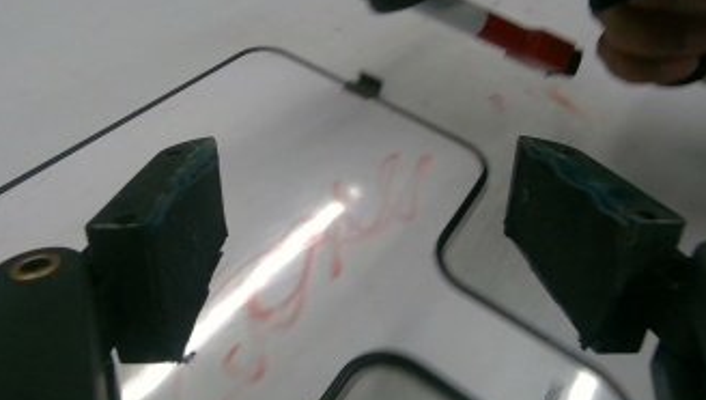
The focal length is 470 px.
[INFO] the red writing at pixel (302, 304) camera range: 17.5 cm
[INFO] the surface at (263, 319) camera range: 16.8 cm
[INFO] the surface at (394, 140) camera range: 24.6 cm
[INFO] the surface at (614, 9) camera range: 17.1 cm
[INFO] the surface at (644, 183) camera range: 25.3 cm
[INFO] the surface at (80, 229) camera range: 18.3 cm
